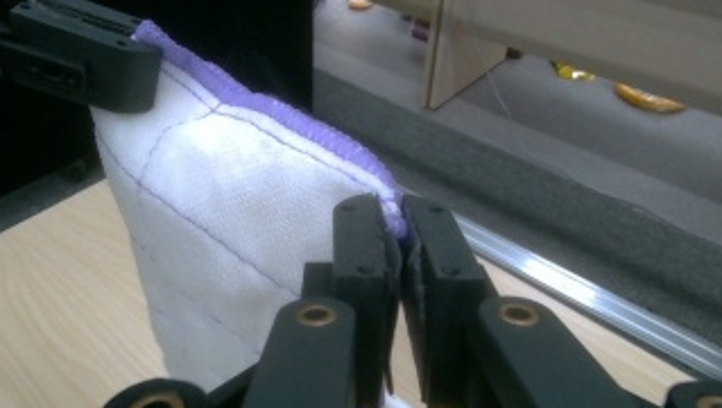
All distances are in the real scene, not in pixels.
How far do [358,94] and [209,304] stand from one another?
1824 mm

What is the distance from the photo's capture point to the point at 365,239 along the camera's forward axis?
8.7 centimetres

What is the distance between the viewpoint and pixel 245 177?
0.424 feet

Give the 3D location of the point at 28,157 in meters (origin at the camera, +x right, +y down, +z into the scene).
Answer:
(-0.772, -0.108, 1.104)

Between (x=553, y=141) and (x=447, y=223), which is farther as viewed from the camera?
(x=553, y=141)

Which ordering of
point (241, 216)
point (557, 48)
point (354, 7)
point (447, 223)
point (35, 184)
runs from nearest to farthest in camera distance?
point (447, 223), point (241, 216), point (35, 184), point (557, 48), point (354, 7)

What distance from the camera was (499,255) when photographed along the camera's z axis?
52.37 inches

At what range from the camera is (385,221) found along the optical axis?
9.9cm

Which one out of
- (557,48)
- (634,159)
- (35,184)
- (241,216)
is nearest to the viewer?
(241,216)

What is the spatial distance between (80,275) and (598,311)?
3.750 feet

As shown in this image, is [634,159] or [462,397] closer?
[462,397]

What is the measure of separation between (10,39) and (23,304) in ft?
1.352

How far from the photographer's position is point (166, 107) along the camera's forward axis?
6.05 inches

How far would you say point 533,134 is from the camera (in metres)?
1.755

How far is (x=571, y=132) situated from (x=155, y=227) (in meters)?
1.840

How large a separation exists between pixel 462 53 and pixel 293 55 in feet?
2.098

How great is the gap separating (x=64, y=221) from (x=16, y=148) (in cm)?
71.0

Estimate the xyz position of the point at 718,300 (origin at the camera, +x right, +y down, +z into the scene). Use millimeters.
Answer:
(893, 240, 1259)

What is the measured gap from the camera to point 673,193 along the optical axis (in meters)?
1.555

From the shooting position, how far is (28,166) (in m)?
1.120

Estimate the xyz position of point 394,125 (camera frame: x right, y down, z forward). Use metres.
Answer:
(0.120, -0.279, 1.766)

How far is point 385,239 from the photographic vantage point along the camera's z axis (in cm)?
9.5

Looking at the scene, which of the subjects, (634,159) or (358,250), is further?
(634,159)
